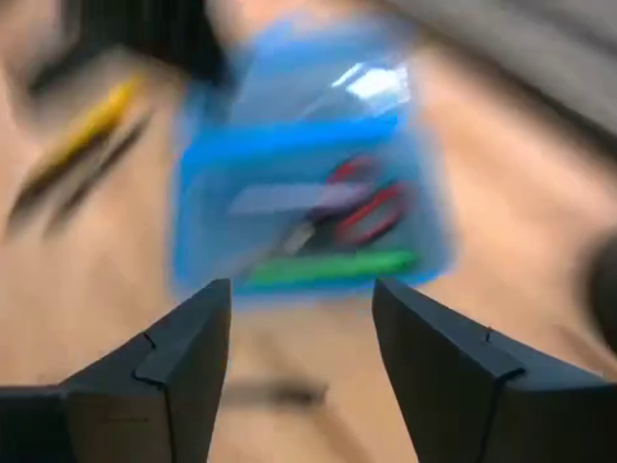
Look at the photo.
From the box @ (300, 167), how far is the point at (449, 301)? Roughly is fine. about 17cm
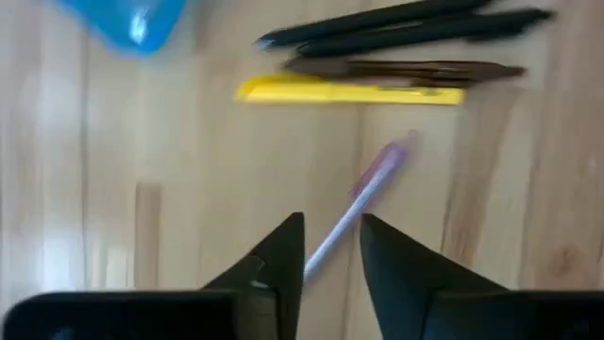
From the pink pen @ (363, 193), how far is the point at (107, 67)? Roughly is fine. about 21cm
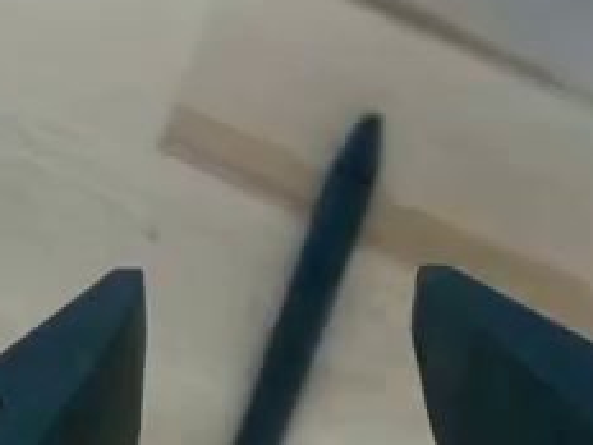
From the pen @ (274, 372), how far is the point at (85, 241)? Roughly is fine. about 5cm
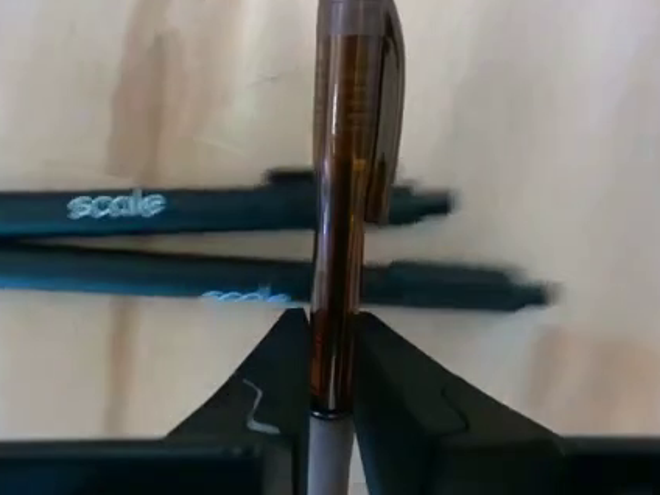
From the point at (13, 324), how far is the translucent brown pen @ (344, 178)? Roughly is fine. about 8cm
